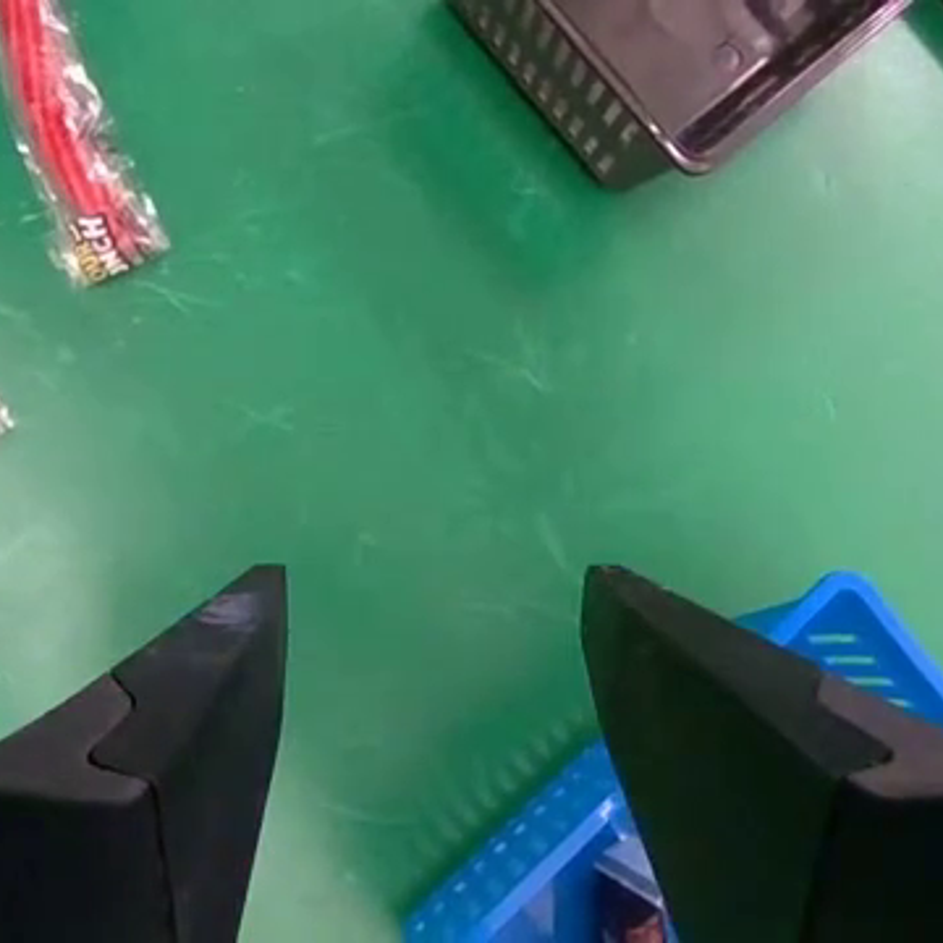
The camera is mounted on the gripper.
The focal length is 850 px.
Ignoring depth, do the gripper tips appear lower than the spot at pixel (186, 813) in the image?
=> no
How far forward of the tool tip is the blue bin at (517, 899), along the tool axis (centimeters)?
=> 4.6 centimeters
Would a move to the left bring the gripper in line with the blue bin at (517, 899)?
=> no
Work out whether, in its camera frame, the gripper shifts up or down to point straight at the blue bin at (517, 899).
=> down
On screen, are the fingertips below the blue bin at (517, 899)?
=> no
